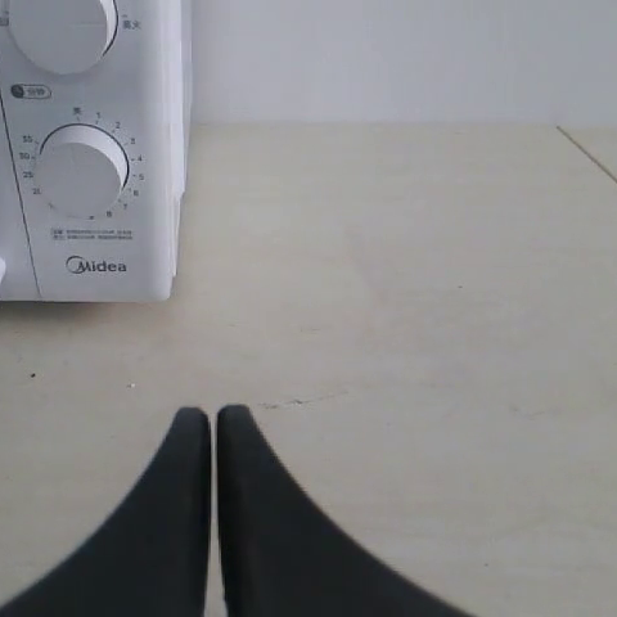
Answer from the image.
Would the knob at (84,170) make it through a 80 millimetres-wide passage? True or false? True
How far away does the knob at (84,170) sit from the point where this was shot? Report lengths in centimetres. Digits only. 32.2
